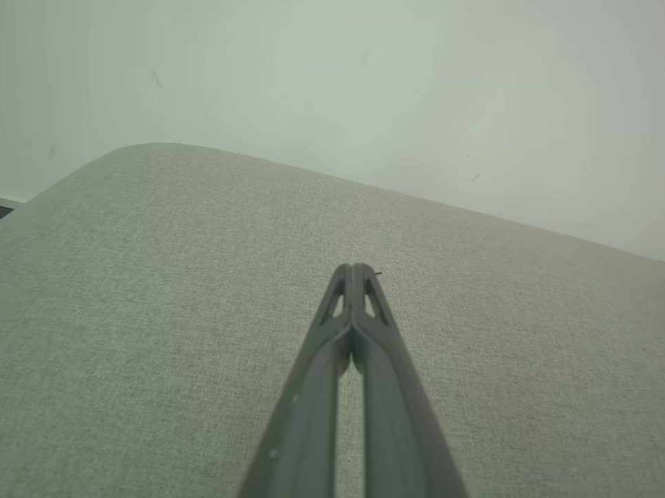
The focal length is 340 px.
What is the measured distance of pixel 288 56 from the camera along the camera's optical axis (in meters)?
0.515

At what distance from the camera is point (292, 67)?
0.524 m

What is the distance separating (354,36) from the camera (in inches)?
19.55

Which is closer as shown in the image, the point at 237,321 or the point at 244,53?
the point at 237,321

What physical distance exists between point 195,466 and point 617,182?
799 millimetres

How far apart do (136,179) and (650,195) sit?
2.878ft

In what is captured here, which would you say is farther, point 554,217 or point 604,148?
point 554,217

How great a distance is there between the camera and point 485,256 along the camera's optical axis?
344 millimetres

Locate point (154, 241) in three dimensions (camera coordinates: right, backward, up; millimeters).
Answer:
(-138, -265, 6)

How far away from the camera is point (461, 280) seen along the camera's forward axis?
29.7cm

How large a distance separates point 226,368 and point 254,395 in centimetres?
2.3

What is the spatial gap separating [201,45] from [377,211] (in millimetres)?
394

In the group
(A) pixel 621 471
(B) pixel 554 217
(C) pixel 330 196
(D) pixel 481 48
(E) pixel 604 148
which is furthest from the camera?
(B) pixel 554 217

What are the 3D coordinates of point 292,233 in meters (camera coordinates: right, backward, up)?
(-0.035, -0.303, 0.014)

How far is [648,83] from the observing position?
1.685 ft

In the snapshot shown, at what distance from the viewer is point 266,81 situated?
537 millimetres

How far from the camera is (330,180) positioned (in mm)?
432

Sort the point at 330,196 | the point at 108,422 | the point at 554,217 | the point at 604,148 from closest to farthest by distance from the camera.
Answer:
1. the point at 108,422
2. the point at 330,196
3. the point at 604,148
4. the point at 554,217

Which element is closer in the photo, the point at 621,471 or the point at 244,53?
the point at 621,471

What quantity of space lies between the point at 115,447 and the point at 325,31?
0.545 m

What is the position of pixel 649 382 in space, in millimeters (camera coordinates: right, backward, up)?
(252, -251, -107)

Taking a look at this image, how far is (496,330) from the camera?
257mm

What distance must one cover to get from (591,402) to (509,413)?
0.072m
